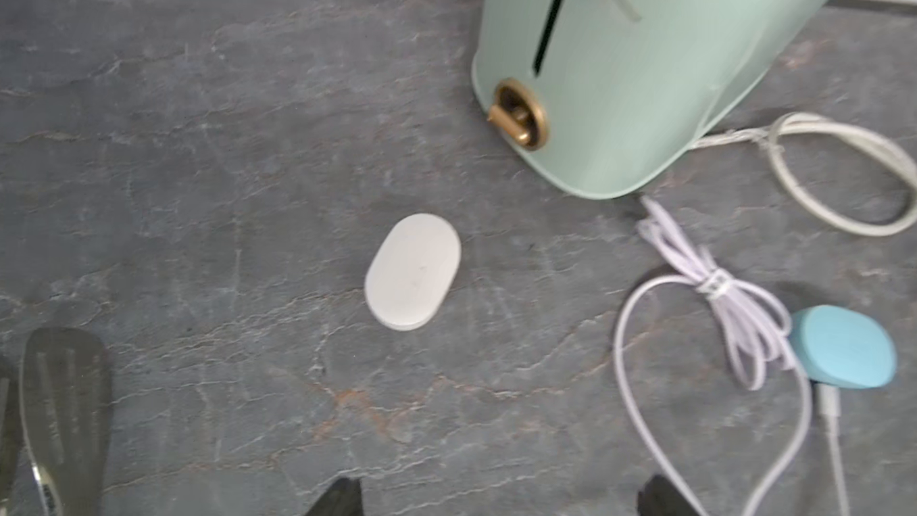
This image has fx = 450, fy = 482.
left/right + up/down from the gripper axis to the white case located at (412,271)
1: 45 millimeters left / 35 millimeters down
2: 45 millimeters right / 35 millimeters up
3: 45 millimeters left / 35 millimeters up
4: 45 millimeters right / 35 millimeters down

1: 45 millimeters left / 35 millimeters down

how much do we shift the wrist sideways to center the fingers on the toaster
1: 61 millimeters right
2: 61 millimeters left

1: 61 millimeters right

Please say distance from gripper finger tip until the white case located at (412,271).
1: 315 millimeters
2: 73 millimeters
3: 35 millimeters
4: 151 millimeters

4: 151 millimeters

